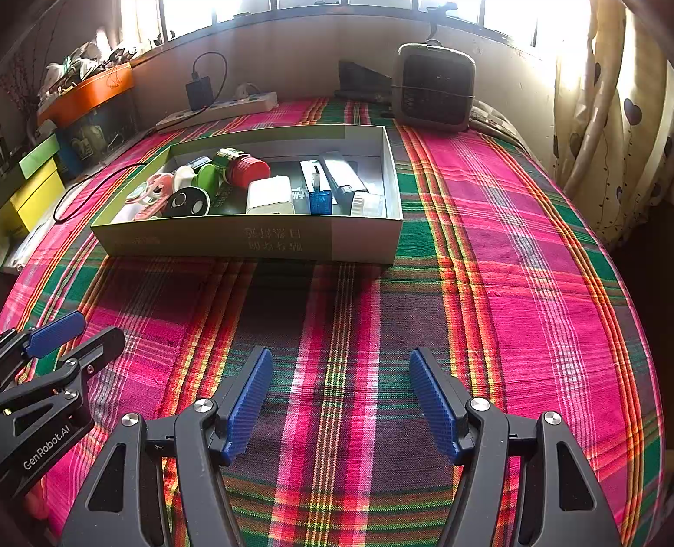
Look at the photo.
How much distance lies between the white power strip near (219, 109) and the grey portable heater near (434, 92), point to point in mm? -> 369 mm
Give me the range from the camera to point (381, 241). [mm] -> 145 mm
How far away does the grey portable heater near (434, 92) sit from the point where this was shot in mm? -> 285 mm
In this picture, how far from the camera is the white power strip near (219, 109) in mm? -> 392 mm
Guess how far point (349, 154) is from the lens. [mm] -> 247 mm
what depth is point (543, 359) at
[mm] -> 113 mm
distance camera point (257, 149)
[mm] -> 246 mm
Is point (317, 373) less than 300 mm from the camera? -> yes
